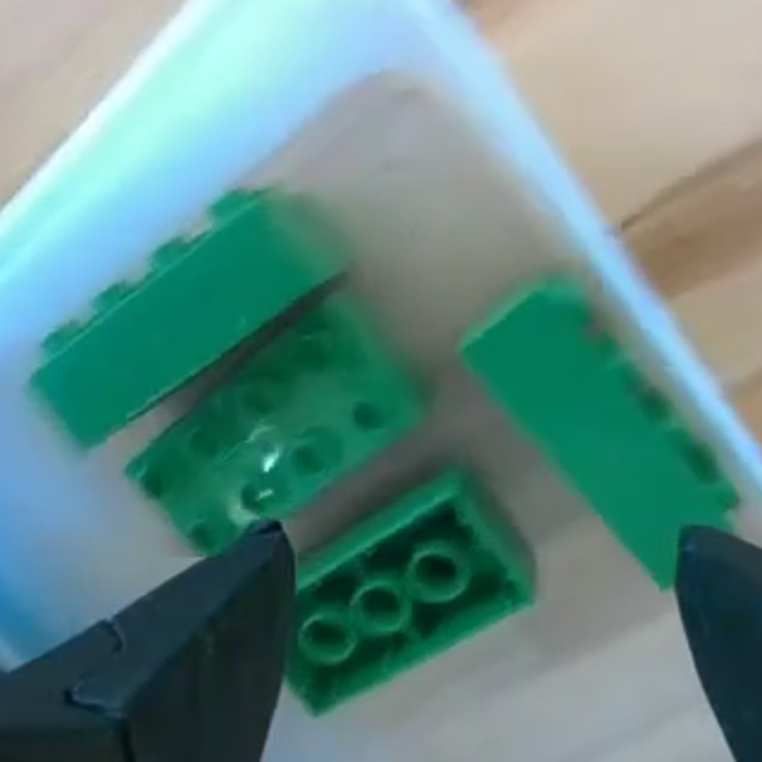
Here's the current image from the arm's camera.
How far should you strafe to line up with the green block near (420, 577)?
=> Left by 0.010 metres
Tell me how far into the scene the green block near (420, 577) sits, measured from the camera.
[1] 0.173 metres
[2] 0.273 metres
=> 1
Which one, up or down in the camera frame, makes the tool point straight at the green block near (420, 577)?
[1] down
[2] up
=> 1
